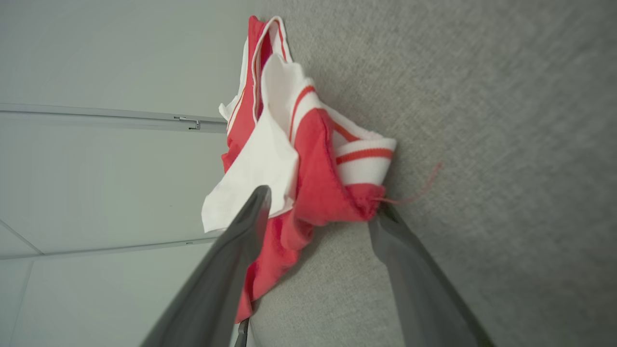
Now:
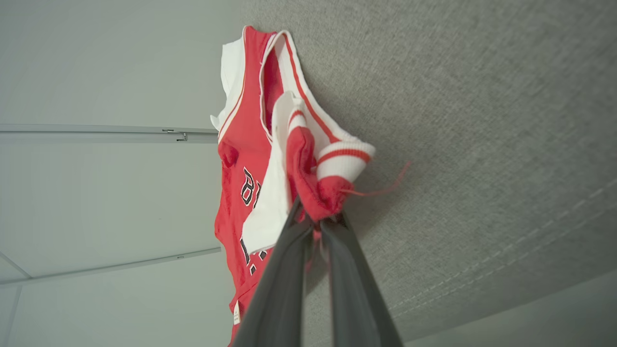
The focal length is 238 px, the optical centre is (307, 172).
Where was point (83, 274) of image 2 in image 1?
[91, 254]
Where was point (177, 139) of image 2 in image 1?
[189, 127]
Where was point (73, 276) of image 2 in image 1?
[81, 255]
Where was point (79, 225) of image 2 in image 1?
[88, 208]
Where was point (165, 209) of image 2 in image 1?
[175, 196]
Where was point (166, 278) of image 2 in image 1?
[173, 263]
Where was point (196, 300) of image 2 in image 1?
hidden
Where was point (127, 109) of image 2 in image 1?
[136, 92]
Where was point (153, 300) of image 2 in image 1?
[159, 285]
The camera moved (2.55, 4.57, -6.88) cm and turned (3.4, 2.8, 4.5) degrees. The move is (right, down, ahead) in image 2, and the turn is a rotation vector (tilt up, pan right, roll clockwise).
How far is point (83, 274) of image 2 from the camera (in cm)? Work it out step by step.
Same point in image 1: (91, 254)
Lens distortion: too large to triangulate
Depth ≈ 105.7 cm
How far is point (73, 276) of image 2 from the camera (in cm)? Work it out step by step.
Same point in image 1: (81, 255)
Lens distortion: too large to triangulate
Depth ≈ 103.7 cm
